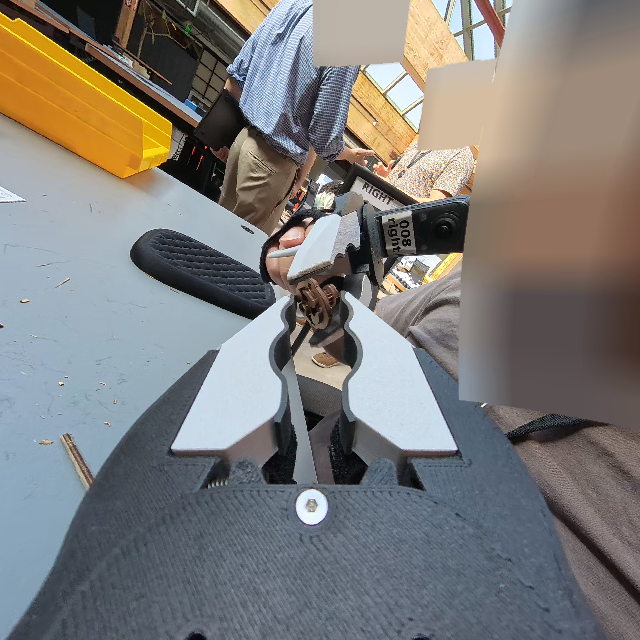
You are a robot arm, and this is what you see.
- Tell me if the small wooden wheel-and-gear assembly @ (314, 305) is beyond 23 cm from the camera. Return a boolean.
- false
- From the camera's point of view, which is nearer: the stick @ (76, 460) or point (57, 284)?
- The stick @ (76, 460).
